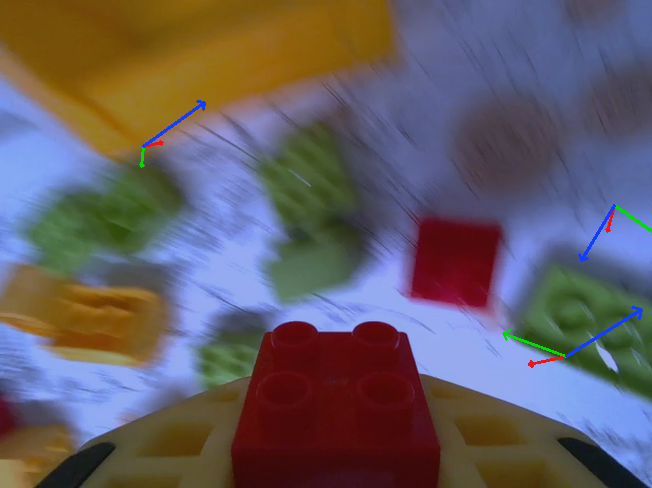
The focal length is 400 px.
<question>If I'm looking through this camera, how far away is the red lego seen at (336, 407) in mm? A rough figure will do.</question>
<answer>65</answer>
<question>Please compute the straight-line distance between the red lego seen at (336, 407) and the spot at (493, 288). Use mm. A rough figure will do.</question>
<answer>92</answer>
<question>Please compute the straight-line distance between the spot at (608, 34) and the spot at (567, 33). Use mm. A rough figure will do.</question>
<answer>12</answer>
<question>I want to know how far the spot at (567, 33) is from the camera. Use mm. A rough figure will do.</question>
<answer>136</answer>
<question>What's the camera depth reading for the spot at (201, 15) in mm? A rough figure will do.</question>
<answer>164</answer>
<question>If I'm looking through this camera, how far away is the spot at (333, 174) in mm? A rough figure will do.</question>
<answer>146</answer>
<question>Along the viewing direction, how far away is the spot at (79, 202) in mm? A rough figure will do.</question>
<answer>186</answer>
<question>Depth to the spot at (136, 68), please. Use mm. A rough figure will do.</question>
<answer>130</answer>
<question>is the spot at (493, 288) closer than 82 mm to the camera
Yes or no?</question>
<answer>No</answer>
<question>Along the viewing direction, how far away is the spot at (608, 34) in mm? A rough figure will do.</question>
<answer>133</answer>
